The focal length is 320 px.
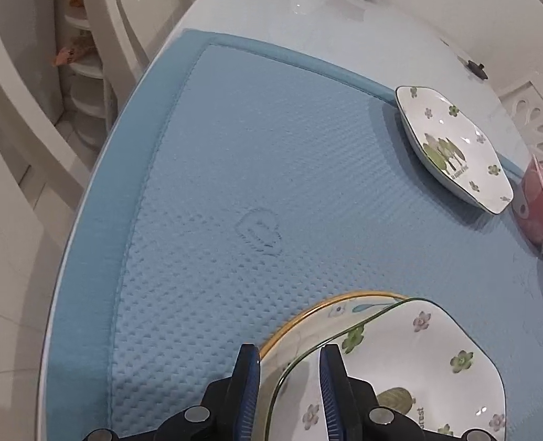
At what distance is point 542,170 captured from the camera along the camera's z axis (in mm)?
368

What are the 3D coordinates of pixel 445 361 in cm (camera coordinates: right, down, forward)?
(10.7, 8.3, 16.2)

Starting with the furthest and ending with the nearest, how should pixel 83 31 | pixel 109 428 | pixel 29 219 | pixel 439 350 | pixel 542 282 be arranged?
pixel 83 31
pixel 542 282
pixel 29 219
pixel 439 350
pixel 109 428

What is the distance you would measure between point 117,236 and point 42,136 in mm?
160

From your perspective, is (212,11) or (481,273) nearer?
(481,273)

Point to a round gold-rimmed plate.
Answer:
(306, 316)

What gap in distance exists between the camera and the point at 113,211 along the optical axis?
0.586ft

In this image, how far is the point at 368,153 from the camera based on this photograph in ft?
0.94

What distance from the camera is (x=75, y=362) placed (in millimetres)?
130

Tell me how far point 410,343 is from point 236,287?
0.10 m

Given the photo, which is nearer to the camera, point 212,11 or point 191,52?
point 191,52

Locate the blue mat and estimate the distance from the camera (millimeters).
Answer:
(237, 157), 232 millimeters

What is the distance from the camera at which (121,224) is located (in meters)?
0.18

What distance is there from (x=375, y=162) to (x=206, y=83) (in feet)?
0.55

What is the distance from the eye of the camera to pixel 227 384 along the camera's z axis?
0.286 ft

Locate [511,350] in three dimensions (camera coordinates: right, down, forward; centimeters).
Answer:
(24.4, 12.2, 24.1)

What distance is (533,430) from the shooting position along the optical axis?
20.0 centimetres

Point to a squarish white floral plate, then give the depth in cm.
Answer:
(401, 367), 16.2 cm

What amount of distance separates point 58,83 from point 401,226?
121.0 cm

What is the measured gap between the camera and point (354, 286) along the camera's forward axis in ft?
0.69
